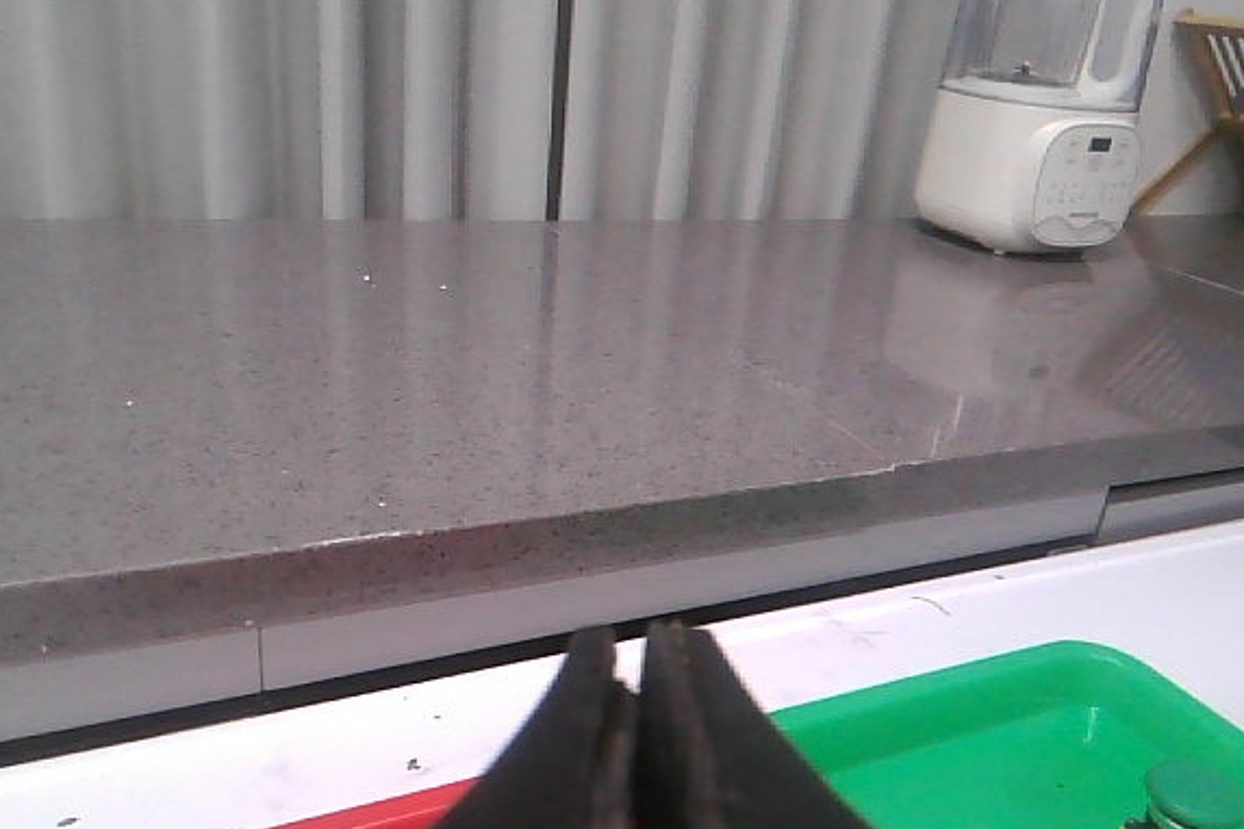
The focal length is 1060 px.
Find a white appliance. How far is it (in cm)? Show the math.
Location: (1030, 157)
Endpoints: (936, 100), (1133, 128)
Span in the image = √((1133 - 936)² + (128 - 100)²) = 199 px
True span ≈ 23.6 cm
Distance from the camera = focal length × true span / span in the image = 1060 × 23.6 / 199 = 125.7 cm
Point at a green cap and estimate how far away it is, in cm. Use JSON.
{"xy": [1203, 804], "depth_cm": 42.6}
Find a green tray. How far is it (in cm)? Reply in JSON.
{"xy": [1001, 764], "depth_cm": 54.2}
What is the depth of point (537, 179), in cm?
119.1
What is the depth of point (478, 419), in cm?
66.4
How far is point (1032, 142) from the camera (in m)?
1.17
